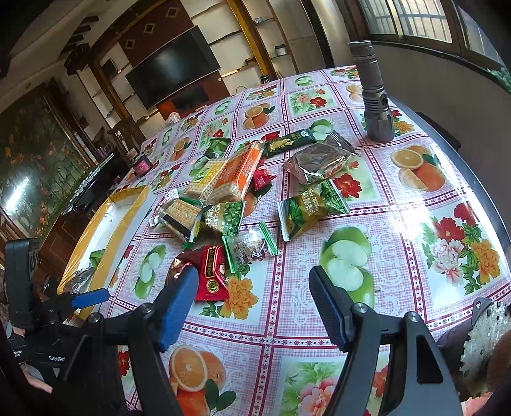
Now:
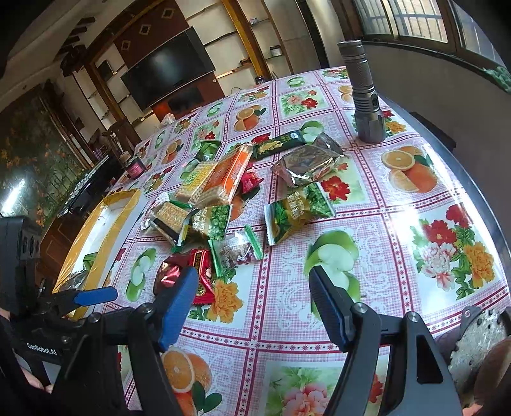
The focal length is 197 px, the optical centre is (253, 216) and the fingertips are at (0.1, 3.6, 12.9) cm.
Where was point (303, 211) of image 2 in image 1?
[317, 207]
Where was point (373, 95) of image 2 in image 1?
[382, 95]
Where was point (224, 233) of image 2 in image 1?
[237, 230]
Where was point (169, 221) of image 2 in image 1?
[179, 218]
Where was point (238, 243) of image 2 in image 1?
[252, 239]
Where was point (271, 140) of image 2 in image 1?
[282, 138]
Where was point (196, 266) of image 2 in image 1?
[209, 262]
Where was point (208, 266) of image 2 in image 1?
[221, 263]
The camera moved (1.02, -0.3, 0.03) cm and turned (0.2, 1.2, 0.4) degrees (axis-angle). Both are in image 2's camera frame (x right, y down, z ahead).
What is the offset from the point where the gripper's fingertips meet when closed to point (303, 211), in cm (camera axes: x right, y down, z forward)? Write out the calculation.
Same point in image 1: (317, 207)
Lens distortion: small
Without the rotation = (317, 207) rotated by (-0.2, -1.2, -0.4) degrees = (312, 207)
Disparity in x = 312 − 303 = 9 px, too small to triangulate
Depth by eye ≈ 17.9 cm
Right of the camera = (x − centre x) × depth / focal length = (303 − 253) × 17.9 / 197 = 4.5 cm
Down from the camera = (y − centre y) × depth / focal length = (211 − 216) × 17.9 / 197 = -0.5 cm
Offset = (right, down, depth) − fingertips = (4.5, -0.5, 17.9) − (0.1, 3.6, 12.9) = (4.4, -4.1, 5.0) cm
Between the fingers? no
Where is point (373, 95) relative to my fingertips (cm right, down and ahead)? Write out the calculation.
Same point in image 1: (382, 95)
Lens distortion: too large to triangulate
Depth by eye ≈ 18.5 cm
Right of the camera ≈ 15.6 cm
Down from the camera ≈ -15.8 cm
Offset = (right, down, depth) − fingertips = (15.6, -15.8, 18.5) − (0.1, 3.6, 12.9) = (15.5, -19.4, 5.6) cm
Between the fingers? no
